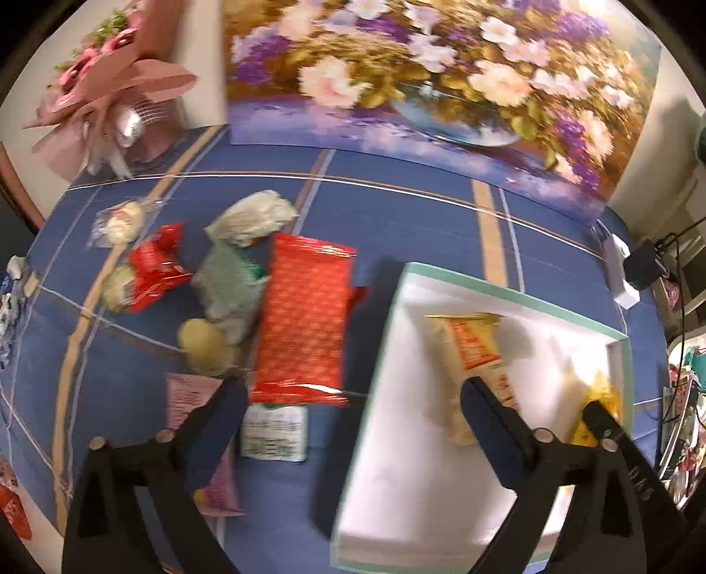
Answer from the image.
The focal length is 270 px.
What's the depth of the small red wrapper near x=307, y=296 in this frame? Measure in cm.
18.4 centimetres

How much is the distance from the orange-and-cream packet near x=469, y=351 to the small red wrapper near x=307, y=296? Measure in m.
0.118 metres

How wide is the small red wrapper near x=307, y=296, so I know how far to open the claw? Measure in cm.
5.6 centimetres

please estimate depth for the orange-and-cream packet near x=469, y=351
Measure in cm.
17.1 centimetres

